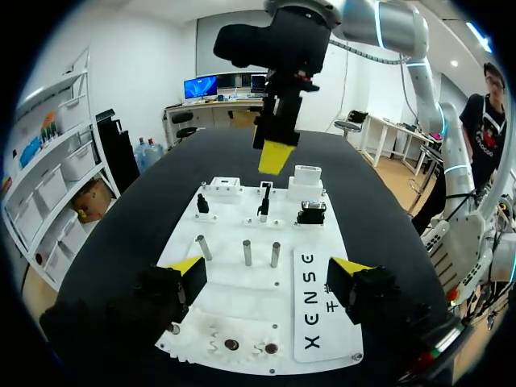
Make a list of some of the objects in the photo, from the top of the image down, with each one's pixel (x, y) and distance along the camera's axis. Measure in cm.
- computer monitor: [258, 81]; 236.0 cm
- computer monitor: [202, 86]; 232.2 cm
- black stool: [181, 118]; 186.0 cm
- white plastic block: [300, 192]; 29.3 cm
- black connector: [202, 205]; 23.7 cm
- metal peg: [200, 239]; 16.8 cm
- metal peg: [247, 243]; 16.5 cm
- metal peg: [276, 246]; 16.3 cm
- white assembly board: [265, 306]; 15.1 cm

